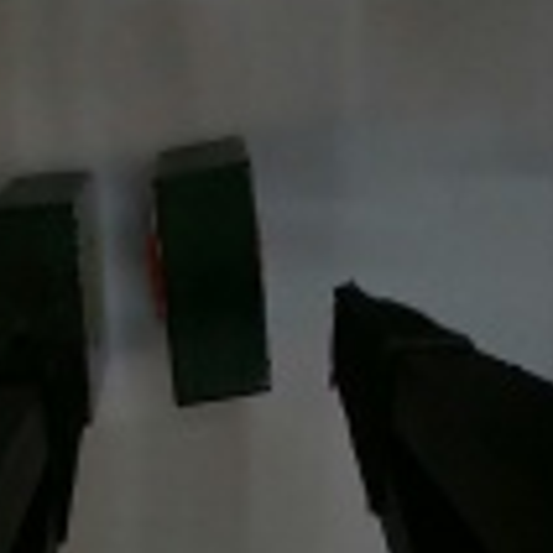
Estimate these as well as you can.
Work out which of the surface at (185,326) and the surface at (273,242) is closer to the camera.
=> the surface at (185,326)
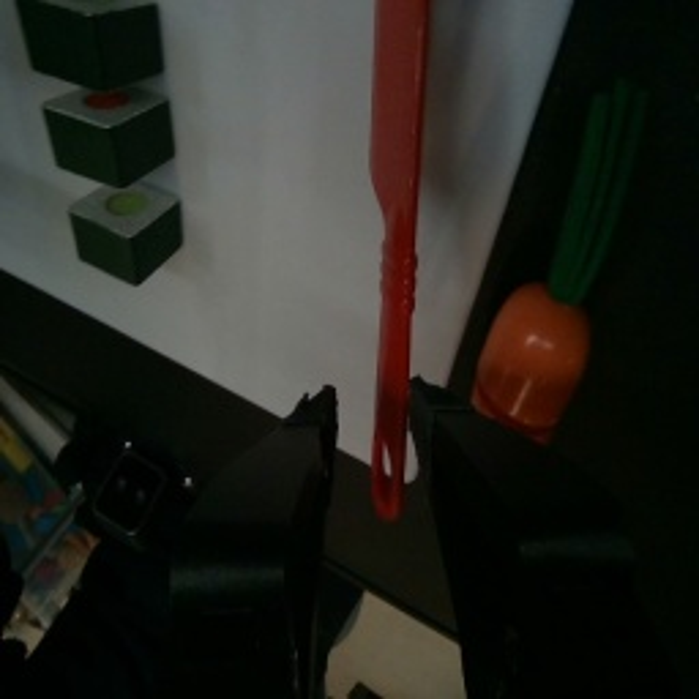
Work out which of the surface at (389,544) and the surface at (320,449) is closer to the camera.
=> the surface at (320,449)
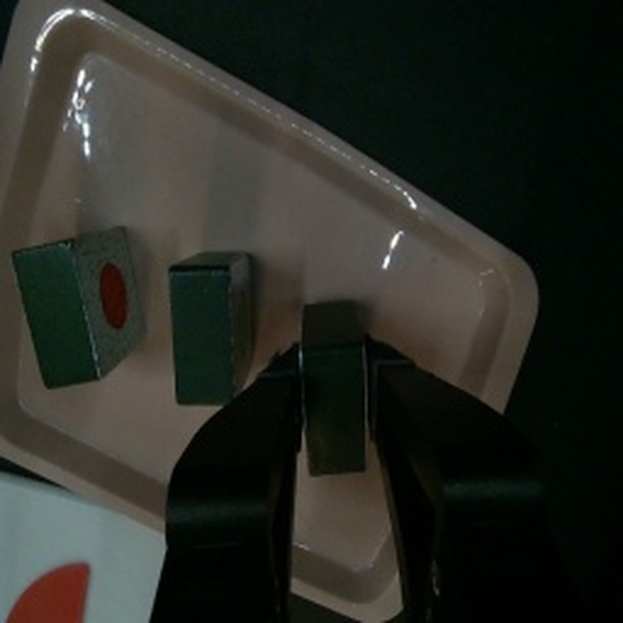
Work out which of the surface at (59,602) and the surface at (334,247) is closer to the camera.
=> the surface at (334,247)
